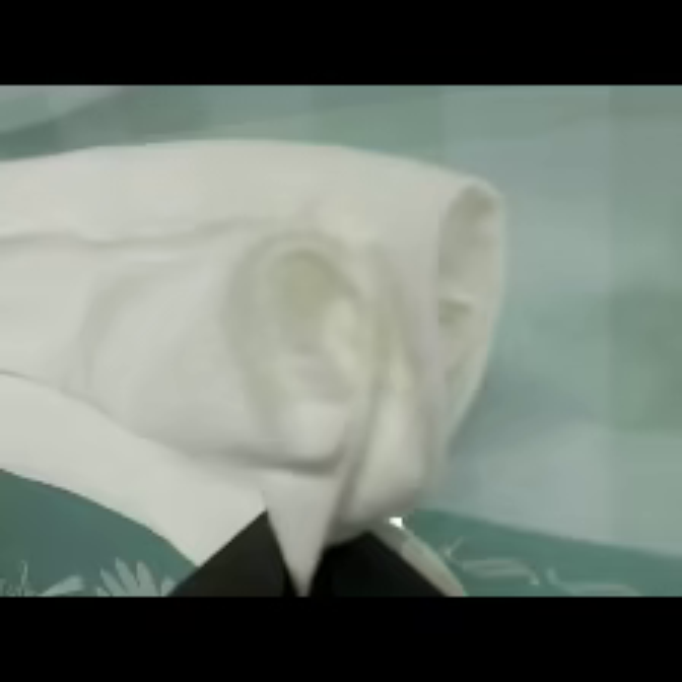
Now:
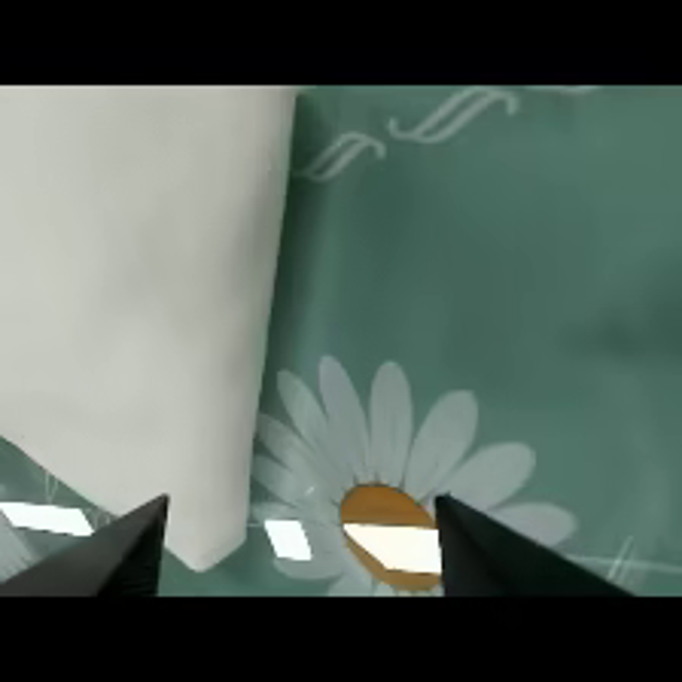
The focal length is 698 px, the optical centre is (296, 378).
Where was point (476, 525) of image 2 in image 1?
on the gripper
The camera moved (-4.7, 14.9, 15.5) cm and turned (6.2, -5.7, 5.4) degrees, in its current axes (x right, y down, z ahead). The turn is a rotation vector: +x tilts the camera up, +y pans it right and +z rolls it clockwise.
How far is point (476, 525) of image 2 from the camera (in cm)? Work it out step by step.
Match in image 1: it moves with the camera, so can't triangulate
Estimated depth ≈ 17.1 cm
